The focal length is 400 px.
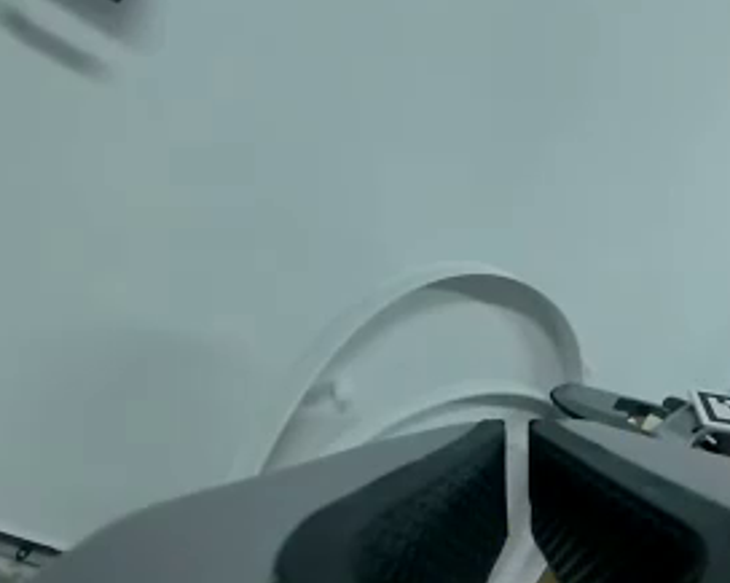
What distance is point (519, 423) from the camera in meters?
0.462

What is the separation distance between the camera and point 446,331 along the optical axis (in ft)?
1.343

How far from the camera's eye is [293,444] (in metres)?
0.394

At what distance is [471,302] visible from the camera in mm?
407

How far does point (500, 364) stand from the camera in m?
0.439

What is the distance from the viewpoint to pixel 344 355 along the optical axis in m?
0.382

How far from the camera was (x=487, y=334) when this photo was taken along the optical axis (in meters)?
0.424

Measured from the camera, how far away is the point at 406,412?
1.381ft

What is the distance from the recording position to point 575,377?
17.44 inches
